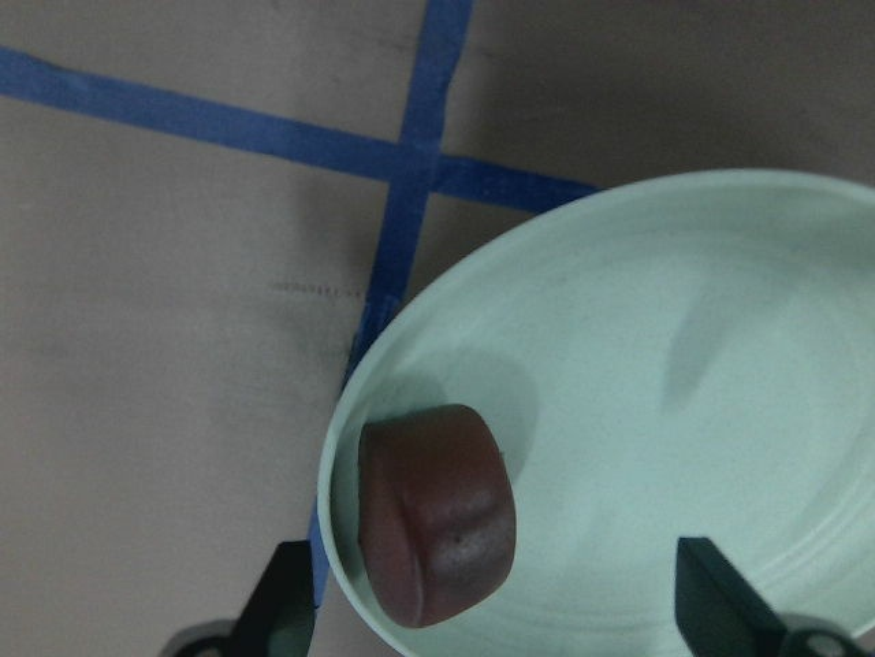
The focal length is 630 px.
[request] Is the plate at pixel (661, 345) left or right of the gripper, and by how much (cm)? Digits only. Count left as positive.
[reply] -5.0
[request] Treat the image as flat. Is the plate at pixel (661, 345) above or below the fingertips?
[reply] above
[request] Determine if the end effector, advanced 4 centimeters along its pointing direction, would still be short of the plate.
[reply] no
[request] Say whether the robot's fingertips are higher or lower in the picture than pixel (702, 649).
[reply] higher
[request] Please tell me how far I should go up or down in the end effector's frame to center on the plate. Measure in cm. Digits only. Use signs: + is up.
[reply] +5.1
